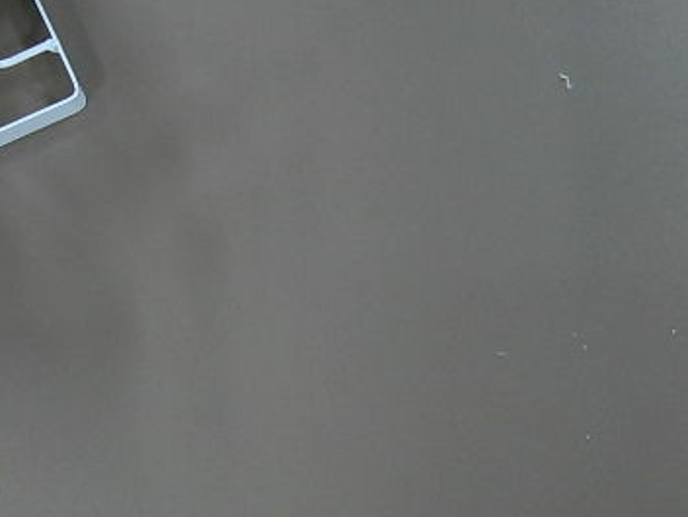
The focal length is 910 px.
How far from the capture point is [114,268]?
37.7cm

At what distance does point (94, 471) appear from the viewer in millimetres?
362

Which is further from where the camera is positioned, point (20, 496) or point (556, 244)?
point (556, 244)

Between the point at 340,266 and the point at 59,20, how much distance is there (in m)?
0.162

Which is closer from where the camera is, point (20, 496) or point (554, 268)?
point (20, 496)

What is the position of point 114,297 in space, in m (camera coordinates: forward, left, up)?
(0.375, 0.096, -0.016)

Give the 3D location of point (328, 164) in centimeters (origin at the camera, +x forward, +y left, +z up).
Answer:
(39.1, 0.7, 4.0)

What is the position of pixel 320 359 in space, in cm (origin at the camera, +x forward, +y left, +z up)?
(37.6, 1.0, -4.2)

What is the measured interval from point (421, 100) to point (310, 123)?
0.163ft

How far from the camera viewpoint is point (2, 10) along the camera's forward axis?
1.282 feet

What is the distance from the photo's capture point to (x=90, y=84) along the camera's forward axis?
0.390 metres

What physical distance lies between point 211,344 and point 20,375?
0.258 ft

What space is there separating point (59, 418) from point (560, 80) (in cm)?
25.8

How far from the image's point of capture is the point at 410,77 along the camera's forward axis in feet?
1.314

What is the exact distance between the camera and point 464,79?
1.319 ft

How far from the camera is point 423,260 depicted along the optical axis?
386 millimetres

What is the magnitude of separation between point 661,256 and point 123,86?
0.796 ft

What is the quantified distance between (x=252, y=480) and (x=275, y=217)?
0.110 m

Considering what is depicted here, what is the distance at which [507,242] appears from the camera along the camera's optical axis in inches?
15.36

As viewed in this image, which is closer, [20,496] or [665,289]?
[20,496]

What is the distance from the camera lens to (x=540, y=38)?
16.05 inches
